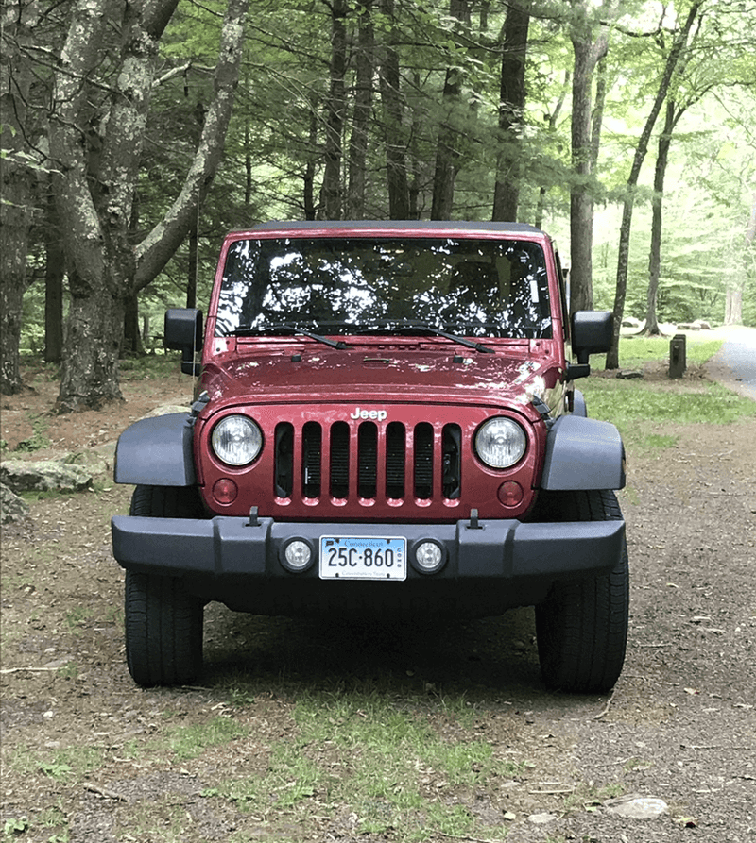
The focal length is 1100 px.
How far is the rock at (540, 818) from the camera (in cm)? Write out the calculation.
Edges: (529, 820), (556, 816)
Actual size ≈ 8.7 cm
Size in the image = √((556 - 529)² + (820 - 816)²) = 27 px
Depth = focal length · actual size / size in the image = 1100 · 8.7 / 27 = 354.4 cm
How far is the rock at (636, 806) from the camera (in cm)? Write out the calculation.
Edges: (604, 807), (668, 807)
Actual size ≈ 20.3 cm
Size in the image = 668 - 604 = 64 px
Depth = focal length · actual size / size in the image = 1100 · 20.3 / 64 = 348.9 cm
